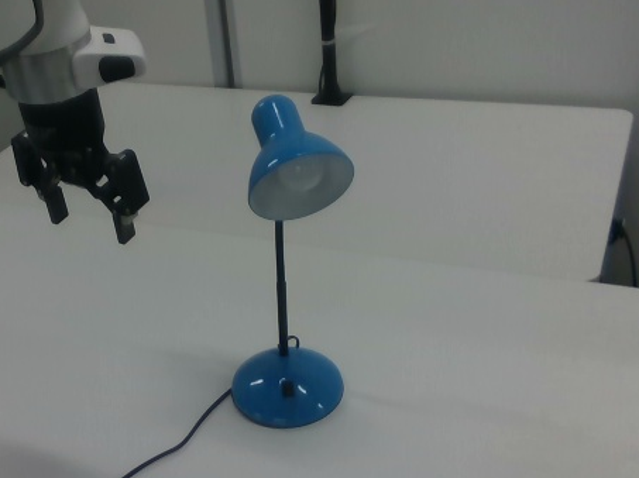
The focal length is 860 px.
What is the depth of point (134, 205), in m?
0.83
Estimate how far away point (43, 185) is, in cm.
88.9
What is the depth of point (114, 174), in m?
0.81
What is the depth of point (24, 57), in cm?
74.1
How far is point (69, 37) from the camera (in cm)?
74.5
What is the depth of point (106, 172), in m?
0.86
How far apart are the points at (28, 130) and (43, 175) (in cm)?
7.2
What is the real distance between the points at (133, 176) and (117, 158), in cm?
2.5
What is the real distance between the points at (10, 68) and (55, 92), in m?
0.04
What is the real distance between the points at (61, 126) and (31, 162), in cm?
11.2
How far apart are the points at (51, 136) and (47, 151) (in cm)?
1.9
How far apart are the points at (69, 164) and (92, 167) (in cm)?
3.0
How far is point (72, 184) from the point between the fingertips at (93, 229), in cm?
6.4
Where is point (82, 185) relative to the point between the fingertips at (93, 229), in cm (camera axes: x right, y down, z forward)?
-0.4, -4.1, -5.3
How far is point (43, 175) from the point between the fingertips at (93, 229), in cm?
7.9
